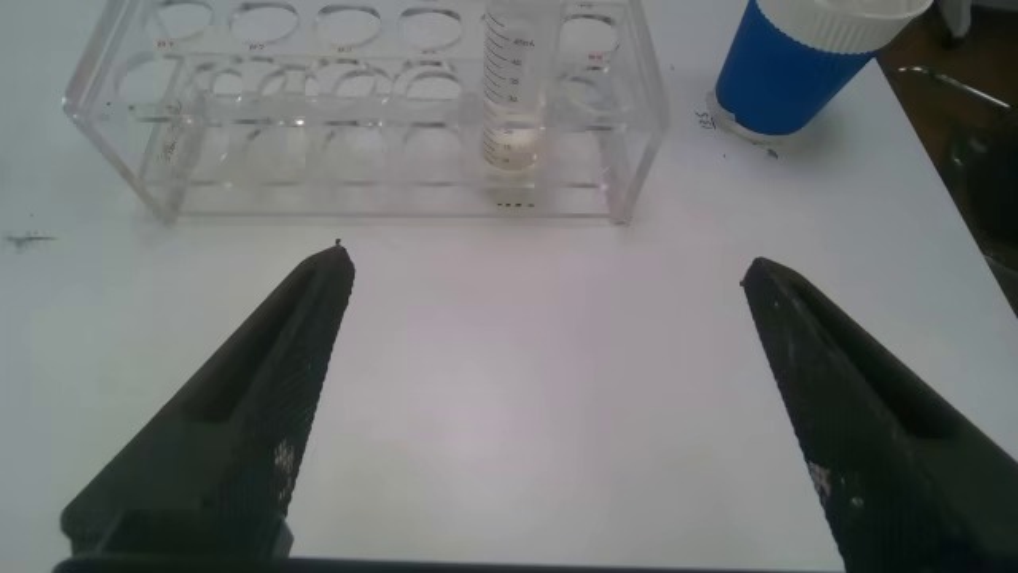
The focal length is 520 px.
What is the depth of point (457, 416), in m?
0.218
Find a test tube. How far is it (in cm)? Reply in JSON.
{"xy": [517, 109], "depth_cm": 22.6}
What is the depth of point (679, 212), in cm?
27.6
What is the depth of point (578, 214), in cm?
26.8
